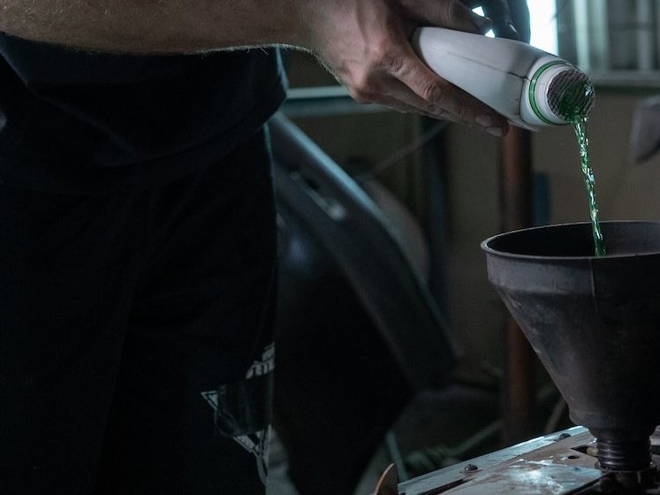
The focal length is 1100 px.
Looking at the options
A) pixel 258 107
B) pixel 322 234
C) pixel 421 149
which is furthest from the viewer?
pixel 421 149

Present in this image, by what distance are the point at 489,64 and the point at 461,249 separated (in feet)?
10.6

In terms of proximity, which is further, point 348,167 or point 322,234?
point 348,167

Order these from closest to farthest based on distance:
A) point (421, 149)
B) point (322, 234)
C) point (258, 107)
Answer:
point (258, 107)
point (322, 234)
point (421, 149)

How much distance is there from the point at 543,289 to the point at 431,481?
21cm

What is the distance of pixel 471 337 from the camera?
4.11 m

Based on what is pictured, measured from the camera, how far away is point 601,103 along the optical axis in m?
3.58

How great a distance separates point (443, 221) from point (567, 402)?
10.3 ft

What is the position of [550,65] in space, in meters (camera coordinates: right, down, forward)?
(0.18, -0.15, 0.88)

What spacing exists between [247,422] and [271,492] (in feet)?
5.43

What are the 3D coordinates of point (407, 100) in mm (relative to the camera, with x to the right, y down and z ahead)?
(72, -136, 1013)

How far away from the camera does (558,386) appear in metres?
0.97

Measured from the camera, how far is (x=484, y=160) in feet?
13.0

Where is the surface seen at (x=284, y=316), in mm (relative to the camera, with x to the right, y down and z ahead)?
(-99, 150, 2378)

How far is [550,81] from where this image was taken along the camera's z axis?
868 mm

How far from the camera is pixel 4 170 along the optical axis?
1.19m

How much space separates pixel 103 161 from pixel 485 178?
2879 millimetres

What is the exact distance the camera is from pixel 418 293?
2.52 metres

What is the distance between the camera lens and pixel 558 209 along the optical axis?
3772 mm

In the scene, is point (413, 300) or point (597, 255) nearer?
point (597, 255)

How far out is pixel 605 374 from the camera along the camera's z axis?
0.92 m

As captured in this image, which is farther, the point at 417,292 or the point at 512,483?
the point at 417,292

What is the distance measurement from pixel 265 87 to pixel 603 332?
0.63 meters
